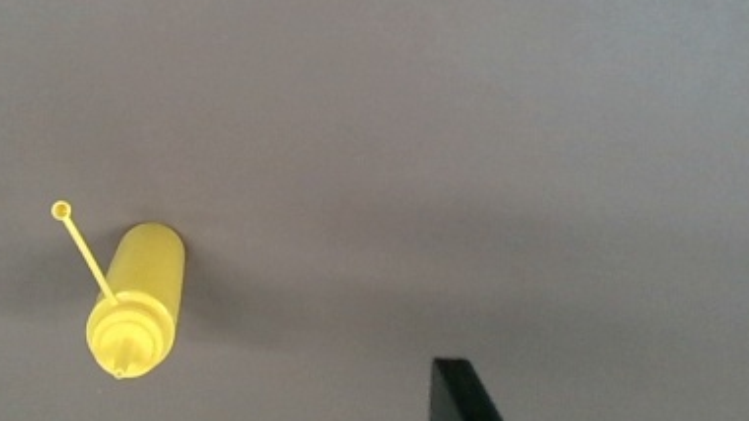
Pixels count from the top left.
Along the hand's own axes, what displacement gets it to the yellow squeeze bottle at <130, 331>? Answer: left: 57 millimetres, down: 89 millimetres, forward: 226 millimetres
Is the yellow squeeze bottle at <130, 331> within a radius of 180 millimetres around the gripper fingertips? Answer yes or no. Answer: no
